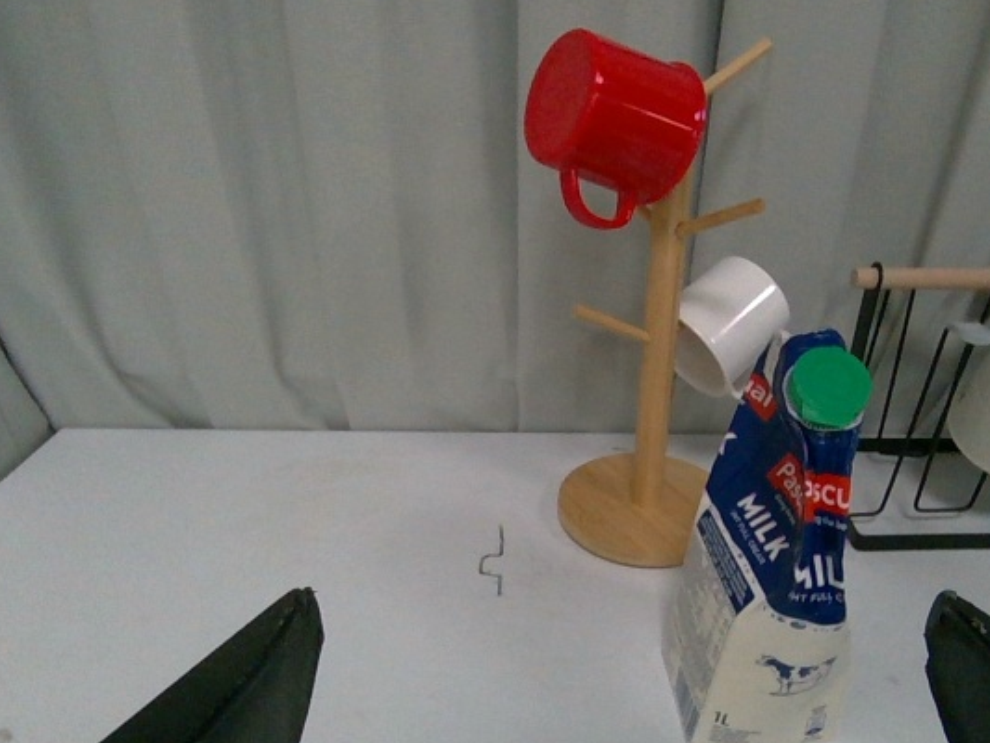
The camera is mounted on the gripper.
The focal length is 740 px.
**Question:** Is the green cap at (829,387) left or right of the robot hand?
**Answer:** right

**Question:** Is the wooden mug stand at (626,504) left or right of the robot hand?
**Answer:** right

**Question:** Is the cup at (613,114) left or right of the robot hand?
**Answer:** right

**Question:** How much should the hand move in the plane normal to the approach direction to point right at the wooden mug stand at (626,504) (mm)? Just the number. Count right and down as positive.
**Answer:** 52, 235

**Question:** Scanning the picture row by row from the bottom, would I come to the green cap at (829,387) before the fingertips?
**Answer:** no

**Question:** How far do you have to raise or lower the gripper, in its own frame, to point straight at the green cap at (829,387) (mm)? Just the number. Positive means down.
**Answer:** 53

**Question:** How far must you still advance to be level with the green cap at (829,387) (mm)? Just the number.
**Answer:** 175

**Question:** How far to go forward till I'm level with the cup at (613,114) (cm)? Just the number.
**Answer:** 30.7

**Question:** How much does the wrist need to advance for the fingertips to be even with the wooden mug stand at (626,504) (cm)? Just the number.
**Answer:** 35.9

